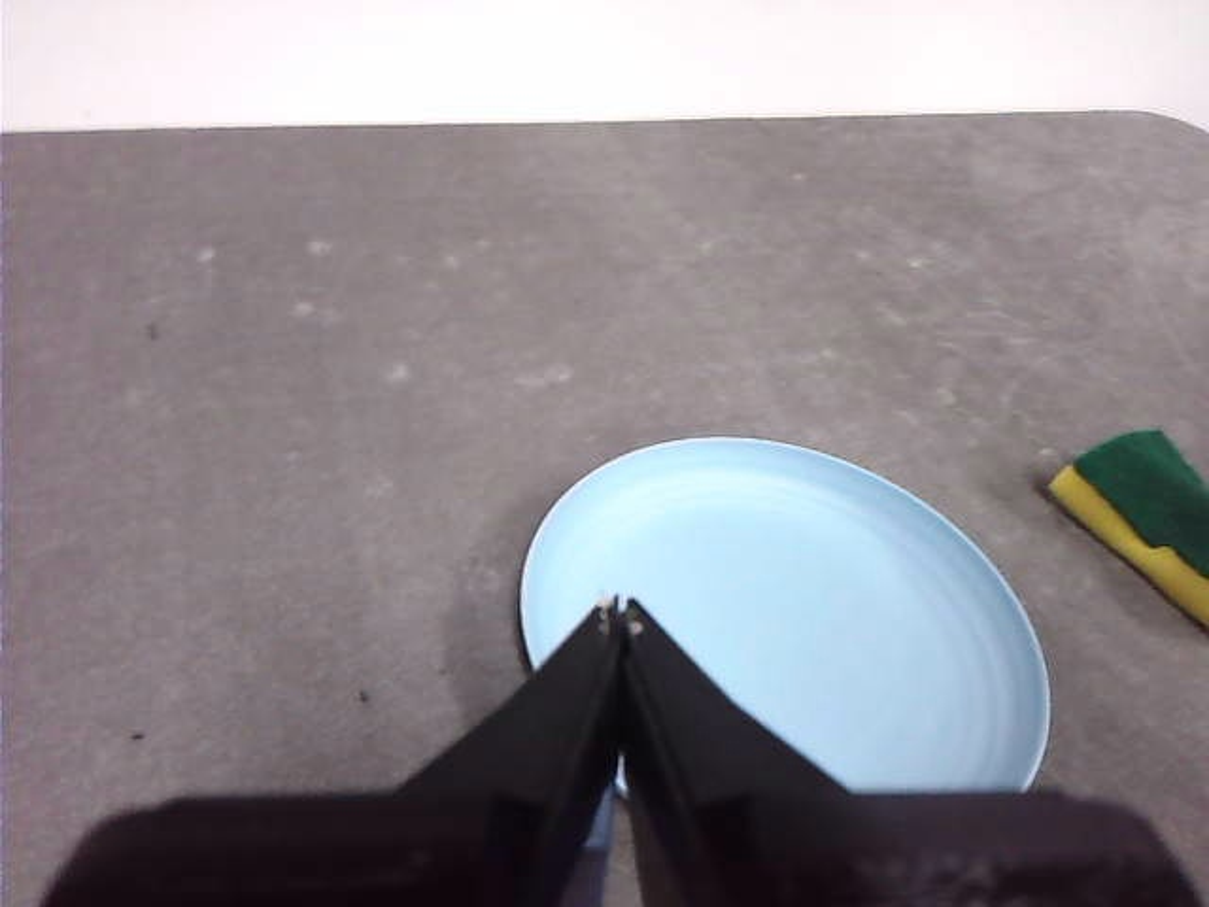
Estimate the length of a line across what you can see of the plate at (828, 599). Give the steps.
Real span ≈ 20.7 cm
Edge pixels: (553, 509), (1047, 703)
Span in the image = sqrt((1047 - 553)^2 + (703 - 509)^2) = 531 px
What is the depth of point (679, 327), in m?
0.539
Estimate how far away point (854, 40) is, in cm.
83.6
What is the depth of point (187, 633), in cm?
32.6
